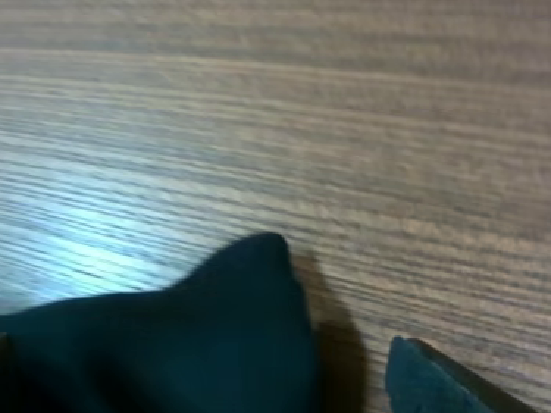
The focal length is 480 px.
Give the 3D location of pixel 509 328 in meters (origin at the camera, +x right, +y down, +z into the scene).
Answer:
(0.050, 0.026, 0.112)

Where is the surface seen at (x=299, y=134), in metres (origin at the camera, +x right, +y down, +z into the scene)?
(0.006, -0.021, 0.138)

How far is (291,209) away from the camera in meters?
0.131

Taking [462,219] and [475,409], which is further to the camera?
[462,219]

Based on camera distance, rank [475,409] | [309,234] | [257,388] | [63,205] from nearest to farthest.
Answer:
[475,409]
[257,388]
[309,234]
[63,205]

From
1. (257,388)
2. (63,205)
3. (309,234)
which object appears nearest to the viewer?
(257,388)

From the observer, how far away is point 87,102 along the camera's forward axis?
0.160 meters

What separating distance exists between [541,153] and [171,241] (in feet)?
0.319

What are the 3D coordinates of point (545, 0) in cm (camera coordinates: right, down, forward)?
(7.2, -5.6, 13.6)

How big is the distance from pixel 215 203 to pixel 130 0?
0.307 ft

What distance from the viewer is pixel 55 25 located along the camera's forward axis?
0.178 m

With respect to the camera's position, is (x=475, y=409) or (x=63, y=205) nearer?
(x=475, y=409)

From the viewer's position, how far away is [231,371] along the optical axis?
107mm

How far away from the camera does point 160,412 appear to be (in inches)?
4.09

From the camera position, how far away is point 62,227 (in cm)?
14.5

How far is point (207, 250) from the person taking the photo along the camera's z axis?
0.132 meters

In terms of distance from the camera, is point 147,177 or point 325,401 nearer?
point 325,401

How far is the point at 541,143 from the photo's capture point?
0.404 feet

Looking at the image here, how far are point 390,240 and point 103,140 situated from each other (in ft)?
0.314

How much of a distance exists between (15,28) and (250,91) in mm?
114

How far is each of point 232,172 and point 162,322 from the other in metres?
0.049

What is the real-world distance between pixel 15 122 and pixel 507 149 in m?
0.159

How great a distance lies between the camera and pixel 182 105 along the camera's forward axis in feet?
0.495
